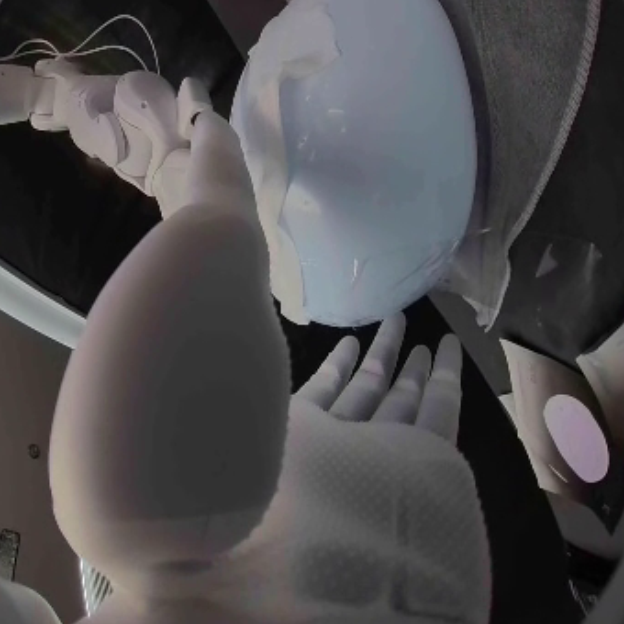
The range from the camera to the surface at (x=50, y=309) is 99.4 centimeters.
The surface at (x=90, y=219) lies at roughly 87.8 centimeters from the camera.
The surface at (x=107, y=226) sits 95.0 centimeters from the camera.
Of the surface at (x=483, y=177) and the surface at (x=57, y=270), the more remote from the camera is the surface at (x=57, y=270).
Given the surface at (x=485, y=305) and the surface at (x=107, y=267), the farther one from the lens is the surface at (x=107, y=267).
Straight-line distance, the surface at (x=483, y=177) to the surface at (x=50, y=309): 191.9 centimeters.
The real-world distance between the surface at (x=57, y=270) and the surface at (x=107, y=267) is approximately 34.3 centimeters.
